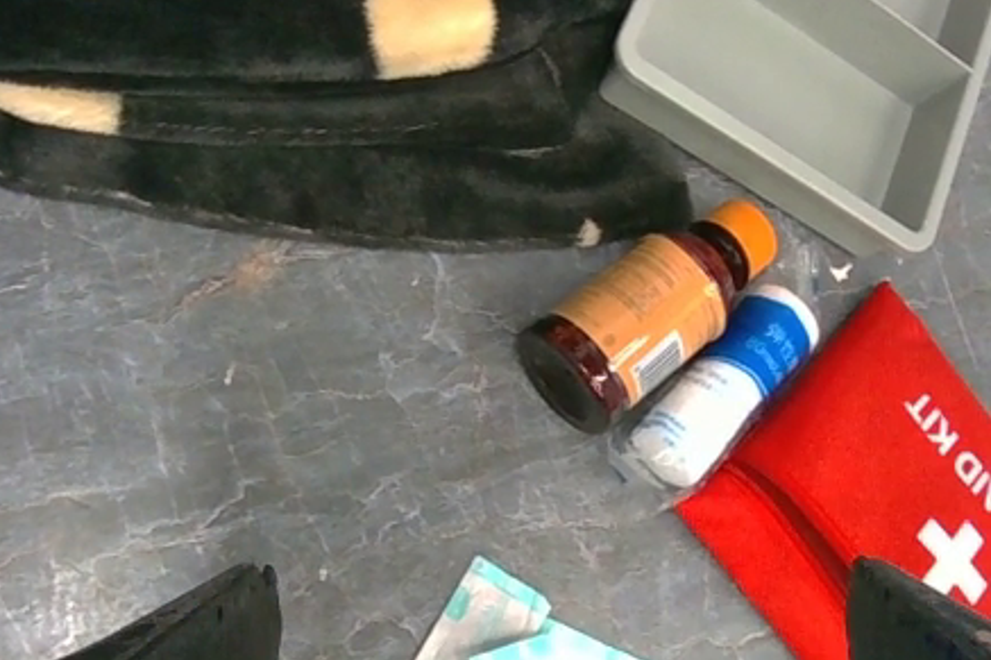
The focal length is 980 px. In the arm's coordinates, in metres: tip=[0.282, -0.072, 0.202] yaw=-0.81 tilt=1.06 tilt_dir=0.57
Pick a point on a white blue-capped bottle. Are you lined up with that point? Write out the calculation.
White blue-capped bottle: at (679, 438)
Where the gripper would land if lowered straight down: (377, 595)
Error right in the image ≈ 0.097 m
Error up in the image ≈ 0.053 m
Image right, in the arm's axes = (cos(yaw), sin(yaw)) = (cos(-0.81), sin(-0.81)) = (0.689, -0.724)
Image up, in the arm's axes = (-sin(yaw), cos(yaw)) = (0.724, 0.689)
Move = error right × image right + error up × image up = 0.097 × (0.689, -0.724) + 0.053 × (0.724, 0.689) = (0.105, -0.034) m
Goal = tip + move = (0.282, -0.072) + (0.105, -0.034) = (0.387, -0.106) m
Length of the move = √(0.105² + (-0.034)²) = 0.110 m
Lined up (within 0.02 m)? 0.110 ≥ 0.02, so no
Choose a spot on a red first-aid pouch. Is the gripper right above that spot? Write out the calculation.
Red first-aid pouch: at (878, 472)
Where the gripper would land if lowered straight down: (377, 595)
Error right in the image ≈ 0.186 m
Error up in the image ≈ 0.046 m
Image right, in the arm's axes = (cos(yaw), sin(yaw)) = (cos(-0.81), sin(-0.81)) = (0.689, -0.724)
Image up, in the arm's axes = (-sin(yaw), cos(yaw)) = (0.724, 0.689)
Move = error right × image right + error up × image up = 0.186 × (0.689, -0.724) + 0.046 × (0.724, 0.689) = (0.161, -0.103) m
Goal = tip + move = (0.282, -0.072) + (0.161, -0.103) = (0.443, -0.175) m
Length of the move = √(0.161² + (-0.103)²) = 0.191 m
Lined up (within 0.02 m)? 0.191 ≥ 0.02, so no
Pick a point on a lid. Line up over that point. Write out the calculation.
Lid: at (738, 216)
Where the gripper would land if lowered straight down: (377, 595)
Error right in the image ≈ 0.120 m
Error up in the image ≈ 0.134 m
Image right, in the arm's axes = (cos(yaw), sin(yaw)) = (cos(-0.81), sin(-0.81)) = (0.689, -0.724)
Image up, in the arm's axes = (-sin(yaw), cos(yaw)) = (0.724, 0.689)
Move = error right × image right + error up × image up = 0.120 × (0.689, -0.724) + 0.134 × (0.724, 0.689) = (0.180, 0.005) m
Goal = tip + move = (0.282, -0.072) + (0.180, 0.005) = (0.462, -0.067) m
Length of the move = √(0.180² + 0.005²) = 0.180 m
Already lined up (within 0.02 m)? 0.180 ≥ 0.02, so no
